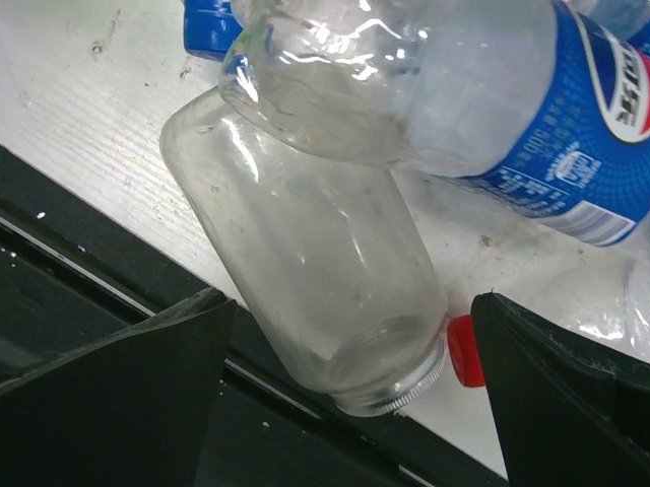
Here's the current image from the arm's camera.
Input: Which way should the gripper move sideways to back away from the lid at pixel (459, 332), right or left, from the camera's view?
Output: left
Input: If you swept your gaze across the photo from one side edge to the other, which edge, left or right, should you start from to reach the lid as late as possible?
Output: left
